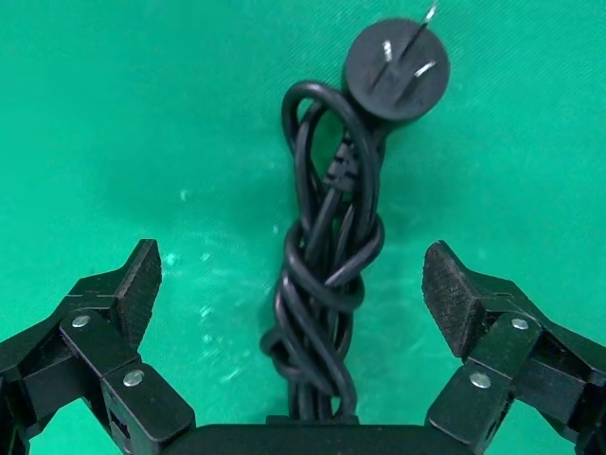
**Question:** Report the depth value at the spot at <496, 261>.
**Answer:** 20.5 centimeters

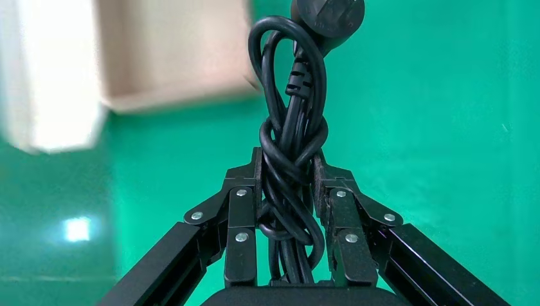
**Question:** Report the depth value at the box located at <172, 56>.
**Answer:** 36.3 centimeters

